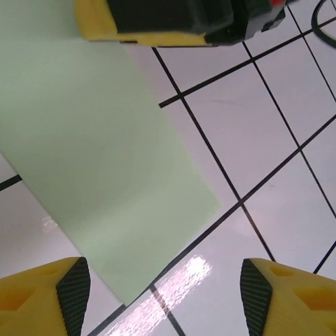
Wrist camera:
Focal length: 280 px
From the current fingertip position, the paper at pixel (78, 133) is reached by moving 2.2 inches to the left, 0.6 inches up and 4.0 inches forward.
